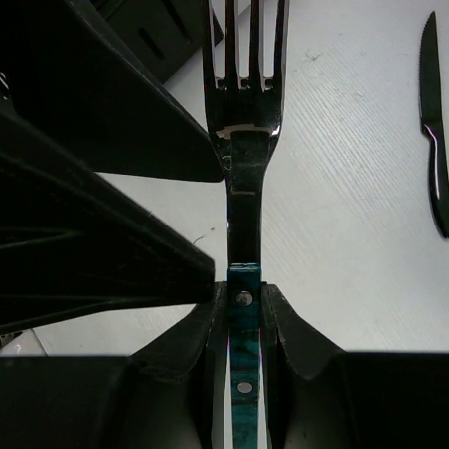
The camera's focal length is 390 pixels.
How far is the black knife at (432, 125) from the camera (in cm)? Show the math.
Physical size: about 19.8 cm
Endpoints: (424, 28), (442, 234)
Size in the image = sqrt((442 - 424)^2 + (234 - 28)^2) = 207 px
Depth = focal length * physical size / size in the image = 390 * 19.8 / 207 = 37.3 cm
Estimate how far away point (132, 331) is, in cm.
40.9
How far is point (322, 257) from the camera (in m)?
0.378
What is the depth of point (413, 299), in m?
0.361
